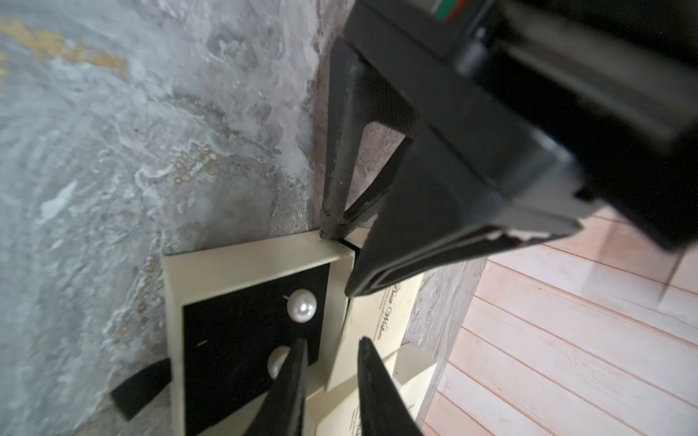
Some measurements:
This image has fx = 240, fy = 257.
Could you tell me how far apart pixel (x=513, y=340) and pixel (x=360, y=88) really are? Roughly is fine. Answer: Roughly 57 cm.
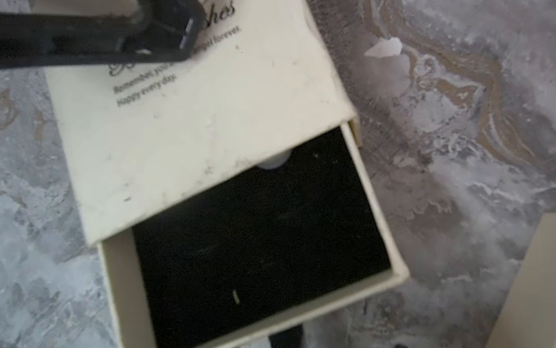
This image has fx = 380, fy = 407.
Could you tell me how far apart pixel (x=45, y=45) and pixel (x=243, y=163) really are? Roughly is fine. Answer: Roughly 5 cm.
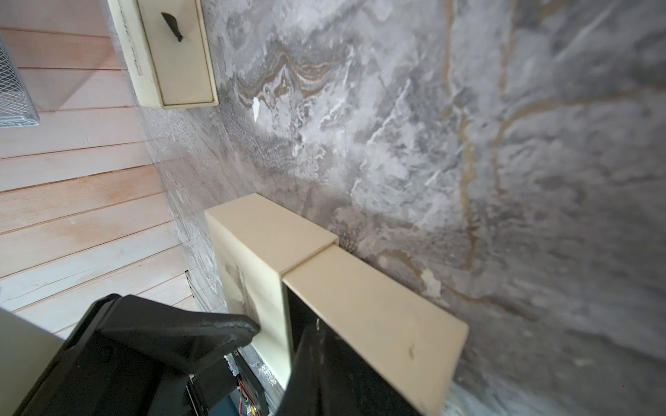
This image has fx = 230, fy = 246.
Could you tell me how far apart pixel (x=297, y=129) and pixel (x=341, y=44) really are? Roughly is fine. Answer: Roughly 4 cm.
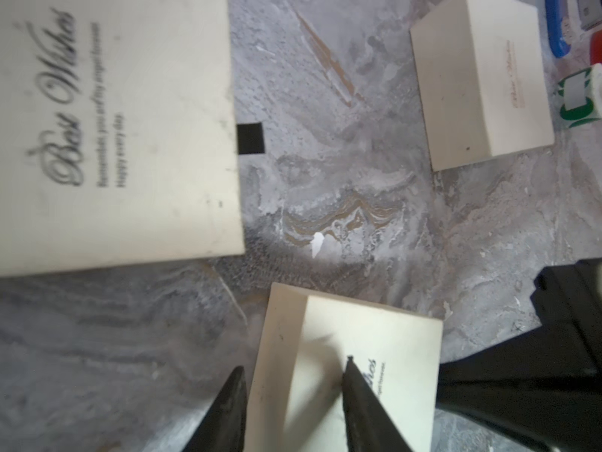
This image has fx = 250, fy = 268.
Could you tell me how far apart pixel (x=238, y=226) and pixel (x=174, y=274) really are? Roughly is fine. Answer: Roughly 4 cm.
